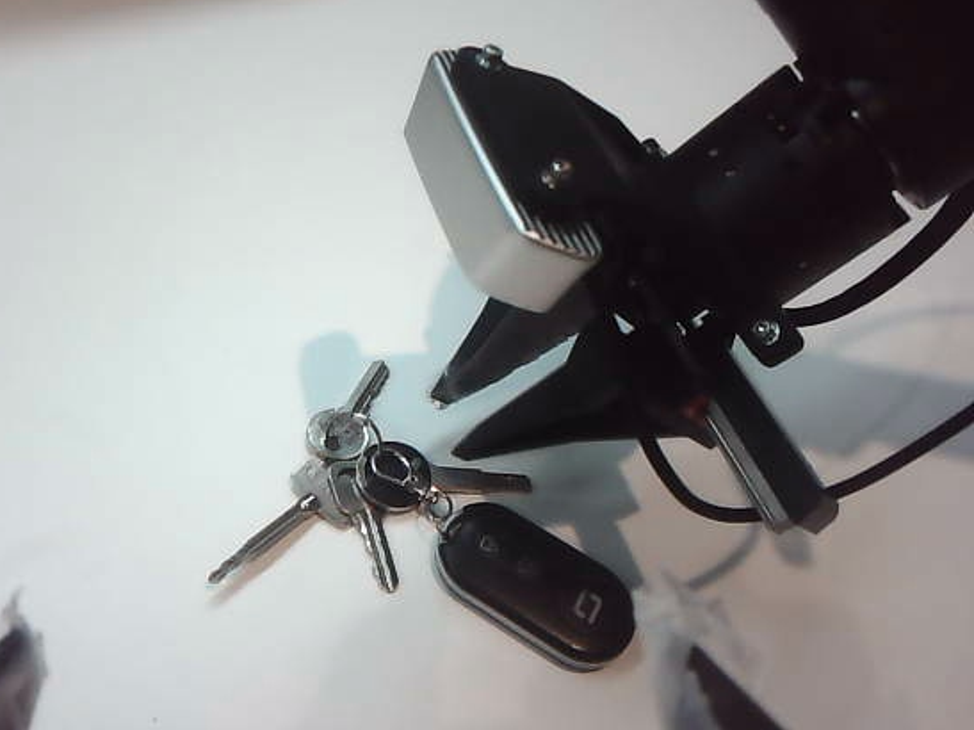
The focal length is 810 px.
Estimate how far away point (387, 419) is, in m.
0.315
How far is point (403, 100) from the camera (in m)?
0.460
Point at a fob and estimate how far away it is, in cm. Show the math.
Location: (501, 563)
Edges: (442, 528), (628, 644)
Apparent span = √((628 - 442)² + (644 - 528)²) = 219 px
Physical span ≈ 6.9 cm
Depth = focal length × physical span / apparent span = 810 × 6.9 / 219 = 25.5 cm
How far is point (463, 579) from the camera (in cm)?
26.5
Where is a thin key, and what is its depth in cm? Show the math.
Location: (365, 519)
Edges: (339, 467), (396, 584)
Apparent span = √((396 - 339)² + (584 - 467)²) = 130 px
Physical span ≈ 4.6 cm
Depth = focal length × physical span / apparent span = 810 × 4.6 / 130 = 28.7 cm
